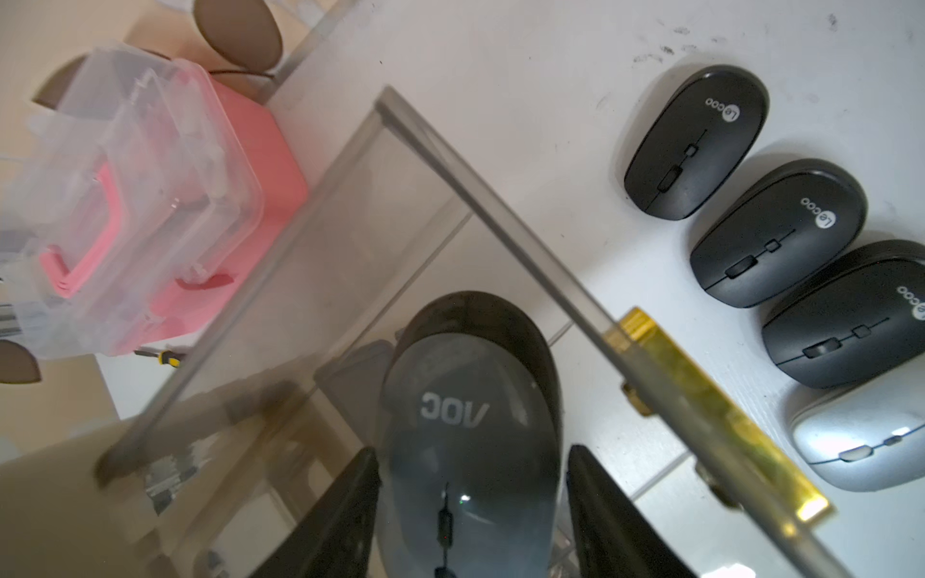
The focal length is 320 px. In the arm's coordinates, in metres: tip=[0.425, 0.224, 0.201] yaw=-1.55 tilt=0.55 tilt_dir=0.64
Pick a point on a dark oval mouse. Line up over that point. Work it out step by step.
Dark oval mouse: pixel (843, 330)
Where the gripper would land: (468, 469)
Offset right in the image ≈ 0.176 m
Offset up in the image ≈ 0.024 m
Image right, in the arm's axes = (cos(yaw), sin(yaw)) = (cos(-1.55), sin(-1.55)) = (0.021, -1.000)
Image up, in the arm's axes = (-sin(yaw), cos(yaw)) = (1.000, 0.021)
Move = offset right * image right + offset up * image up = 0.176 * (0.021, -1.000) + 0.024 * (1.000, 0.021) = (0.028, -0.175) m
Goal = tip + move = (0.425, 0.224) + (0.028, -0.175) = (0.453, 0.049) m
Length of the move = sqrt(0.028^2 + (-0.175)^2) = 0.177 m
Already lined up (within 0.02 m)? 0.177 >= 0.02, so no
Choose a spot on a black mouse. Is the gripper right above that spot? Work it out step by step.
Black mouse: pixel (701, 135)
Where the gripper would land: (468, 469)
Offset right in the image ≈ 0.100 m
Offset up in the image ≈ 0.137 m
Image right, in the arm's axes = (cos(yaw), sin(yaw)) = (cos(-1.55), sin(-1.55)) = (0.021, -1.000)
Image up, in the arm's axes = (-sin(yaw), cos(yaw)) = (1.000, 0.021)
Move = offset right * image right + offset up * image up = 0.100 * (0.021, -1.000) + 0.137 * (1.000, 0.021) = (0.139, -0.097) m
Goal = tip + move = (0.425, 0.224) + (0.139, -0.097) = (0.564, 0.127) m
Length of the move = sqrt(0.139^2 + (-0.097)^2) = 0.169 m
Lined up (within 0.02 m)? 0.169 >= 0.02, so no
